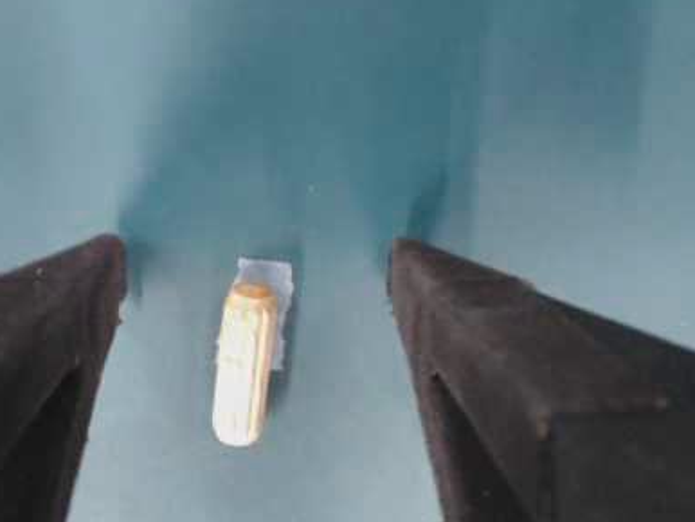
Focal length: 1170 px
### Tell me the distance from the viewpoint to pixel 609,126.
7.0 in

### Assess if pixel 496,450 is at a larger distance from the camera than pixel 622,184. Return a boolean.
False

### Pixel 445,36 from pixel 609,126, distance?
1.1 in

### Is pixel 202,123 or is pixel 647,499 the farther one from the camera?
Pixel 202,123

